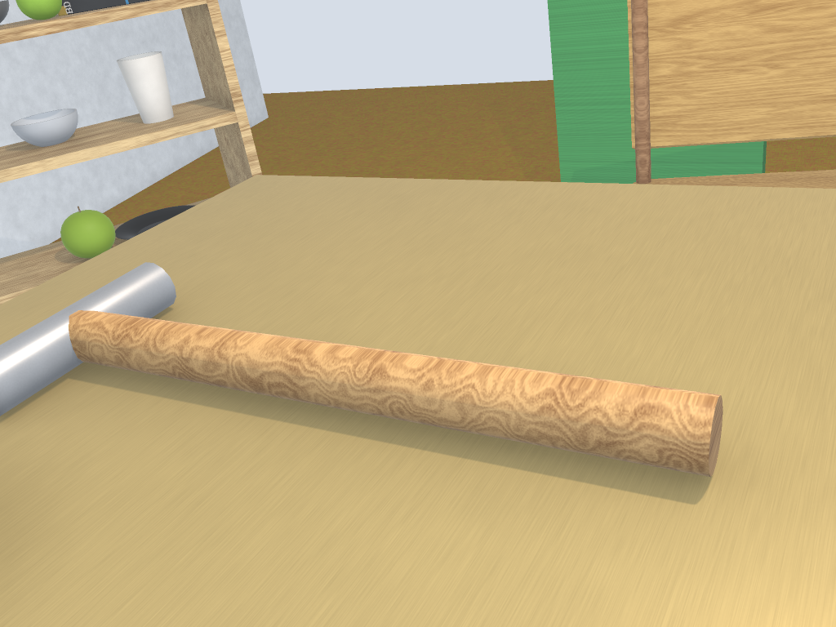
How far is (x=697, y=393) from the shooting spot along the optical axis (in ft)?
0.770

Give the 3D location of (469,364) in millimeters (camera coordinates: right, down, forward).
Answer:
(18, 18, 270)

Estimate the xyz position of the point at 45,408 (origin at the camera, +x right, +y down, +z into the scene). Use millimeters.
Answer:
(-165, 42, 342)

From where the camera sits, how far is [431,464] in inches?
10.42

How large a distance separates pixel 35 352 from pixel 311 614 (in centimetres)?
20.5

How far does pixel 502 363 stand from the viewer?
31.5 centimetres

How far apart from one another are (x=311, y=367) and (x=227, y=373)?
4.3 cm

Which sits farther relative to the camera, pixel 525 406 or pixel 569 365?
pixel 569 365

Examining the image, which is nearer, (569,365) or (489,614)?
(489,614)

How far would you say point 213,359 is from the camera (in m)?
0.316

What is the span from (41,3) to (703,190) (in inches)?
40.96

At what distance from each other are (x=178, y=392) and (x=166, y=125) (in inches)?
39.39

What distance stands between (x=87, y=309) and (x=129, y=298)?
22mm

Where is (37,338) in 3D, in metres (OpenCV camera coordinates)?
(-0.173, 0.011, 0.350)

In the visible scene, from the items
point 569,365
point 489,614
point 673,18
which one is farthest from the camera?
point 673,18

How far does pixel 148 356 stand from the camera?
335 millimetres

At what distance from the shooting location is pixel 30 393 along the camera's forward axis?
34.7 cm

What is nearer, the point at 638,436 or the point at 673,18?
the point at 638,436

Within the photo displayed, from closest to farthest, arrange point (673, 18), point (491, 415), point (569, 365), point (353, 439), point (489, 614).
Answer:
1. point (489, 614)
2. point (491, 415)
3. point (353, 439)
4. point (569, 365)
5. point (673, 18)

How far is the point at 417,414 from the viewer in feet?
0.896

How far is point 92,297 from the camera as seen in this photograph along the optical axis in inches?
14.93

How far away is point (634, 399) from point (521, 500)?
47 millimetres

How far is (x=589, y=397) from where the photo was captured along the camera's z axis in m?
0.243
